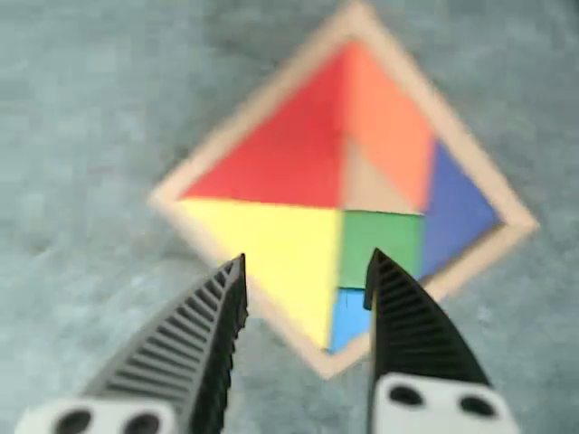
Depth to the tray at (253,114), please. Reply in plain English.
The tray at (253,114) appears at a camera distance of 0.161 m.

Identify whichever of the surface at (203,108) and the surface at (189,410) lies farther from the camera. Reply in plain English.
Given the surface at (203,108) and the surface at (189,410), the farther one from the lens is the surface at (203,108).

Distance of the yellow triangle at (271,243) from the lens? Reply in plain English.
The yellow triangle at (271,243) is at a depth of 0.178 m.

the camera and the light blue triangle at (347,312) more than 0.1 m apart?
yes

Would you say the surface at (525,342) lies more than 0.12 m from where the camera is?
yes

